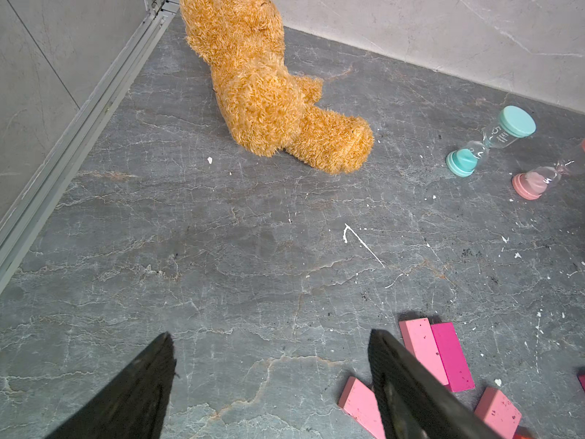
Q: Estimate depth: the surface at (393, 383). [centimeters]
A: 8
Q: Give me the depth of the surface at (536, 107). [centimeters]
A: 52
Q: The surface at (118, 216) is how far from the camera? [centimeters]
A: 28
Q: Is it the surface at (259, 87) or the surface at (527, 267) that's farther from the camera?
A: surface at (527, 267)
